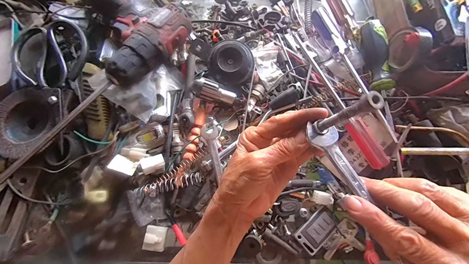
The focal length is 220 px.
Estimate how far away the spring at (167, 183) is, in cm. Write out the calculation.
Endpoints: (136, 194), (201, 174)
Physical span ≈ 9.0 cm
Span in the image = √((201 - 136)² + (194 - 174)²) = 68 px
Depth = focal length · physical span / span in the image = 220 · 9.0 / 68 = 29.1 cm
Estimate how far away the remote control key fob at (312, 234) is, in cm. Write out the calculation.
Endpoints: (331, 212), (299, 244)
Physical span ≈ 5.6 cm
Span in the image = √((331 - 299)² + (244 - 212)²) = 45 px
Depth = focal length · physical span / span in the image = 220 · 5.6 / 45 = 27.4 cm
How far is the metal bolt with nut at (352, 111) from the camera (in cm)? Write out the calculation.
Endpoints: (313, 126), (382, 97)
Physical span ≈ 5.8 cm
Span in the image = √((382 - 313)² + (126 - 97)²) = 75 px
Depth = focal length · physical span / span in the image = 220 · 5.8 / 75 = 17.0 cm
